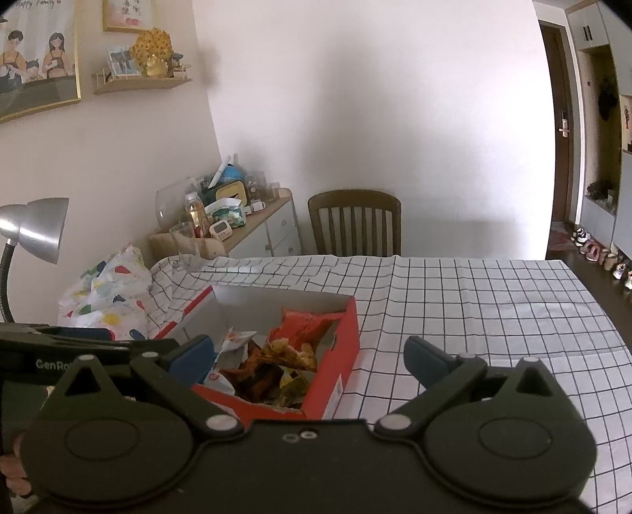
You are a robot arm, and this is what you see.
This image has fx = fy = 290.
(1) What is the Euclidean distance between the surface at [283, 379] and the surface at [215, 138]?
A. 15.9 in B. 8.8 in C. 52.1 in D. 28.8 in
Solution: C
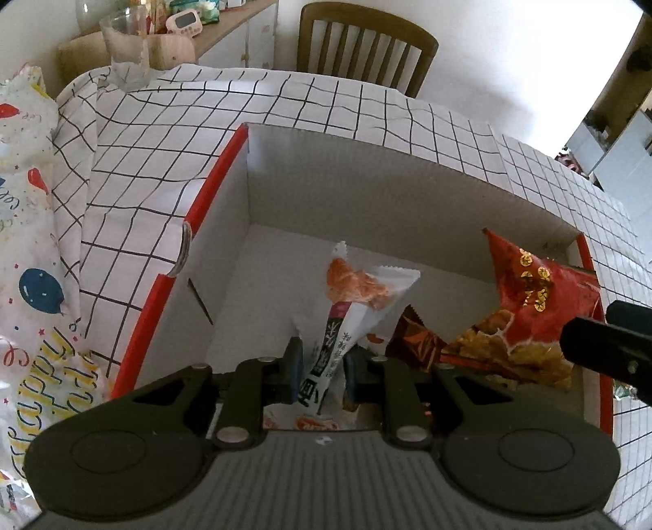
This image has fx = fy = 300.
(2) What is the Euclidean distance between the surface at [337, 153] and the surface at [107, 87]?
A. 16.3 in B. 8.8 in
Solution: A
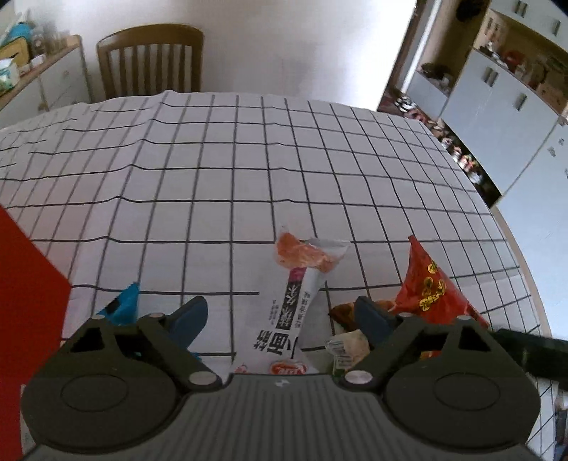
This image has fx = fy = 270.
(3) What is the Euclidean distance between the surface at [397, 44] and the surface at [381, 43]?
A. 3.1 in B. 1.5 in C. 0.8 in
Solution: A
